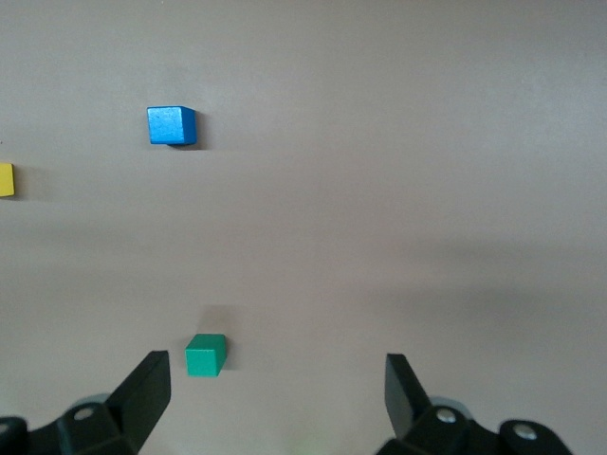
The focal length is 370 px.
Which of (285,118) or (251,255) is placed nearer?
(285,118)

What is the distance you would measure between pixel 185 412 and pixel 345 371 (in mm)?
297

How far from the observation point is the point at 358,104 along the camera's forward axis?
0.528 m

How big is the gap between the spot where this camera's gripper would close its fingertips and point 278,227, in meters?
0.414

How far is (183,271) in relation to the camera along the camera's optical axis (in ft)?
1.955

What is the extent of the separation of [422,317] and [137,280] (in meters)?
0.469

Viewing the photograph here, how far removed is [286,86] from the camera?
53.0cm

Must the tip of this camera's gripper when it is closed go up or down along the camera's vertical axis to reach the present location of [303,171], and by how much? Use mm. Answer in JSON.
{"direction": "up", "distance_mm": 147}

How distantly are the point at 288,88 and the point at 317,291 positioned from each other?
0.312 metres

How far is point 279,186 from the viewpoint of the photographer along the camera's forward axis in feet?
1.834

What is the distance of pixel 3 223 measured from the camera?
60.0cm

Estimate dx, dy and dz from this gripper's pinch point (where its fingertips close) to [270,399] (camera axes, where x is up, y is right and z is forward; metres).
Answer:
(-0.236, -0.050, 0.468)

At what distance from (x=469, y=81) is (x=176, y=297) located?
0.554 metres

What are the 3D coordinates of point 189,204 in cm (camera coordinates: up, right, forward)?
(3.9, -18.3, 57.4)

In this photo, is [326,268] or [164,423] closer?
[326,268]

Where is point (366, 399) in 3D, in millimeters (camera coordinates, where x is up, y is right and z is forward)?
(-290, 103, 620)

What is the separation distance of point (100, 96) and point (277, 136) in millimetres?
277

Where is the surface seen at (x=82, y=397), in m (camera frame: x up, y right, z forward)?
(-0.303, -0.400, 0.652)

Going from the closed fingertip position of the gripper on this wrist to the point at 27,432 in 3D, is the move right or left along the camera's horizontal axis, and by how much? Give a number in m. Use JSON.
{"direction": "left", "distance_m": 0.069}

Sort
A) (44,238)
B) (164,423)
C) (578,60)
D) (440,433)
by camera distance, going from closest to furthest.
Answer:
(440,433) < (578,60) < (44,238) < (164,423)

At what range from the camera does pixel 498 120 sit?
520 millimetres

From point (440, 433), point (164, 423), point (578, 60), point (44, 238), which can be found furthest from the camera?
point (164, 423)

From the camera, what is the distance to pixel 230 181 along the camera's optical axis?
56.2 centimetres

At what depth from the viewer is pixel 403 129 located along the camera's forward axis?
1.741 feet

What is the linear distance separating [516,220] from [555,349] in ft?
0.739

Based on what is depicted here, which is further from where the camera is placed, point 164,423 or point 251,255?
point 164,423

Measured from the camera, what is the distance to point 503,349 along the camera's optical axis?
1.927 ft
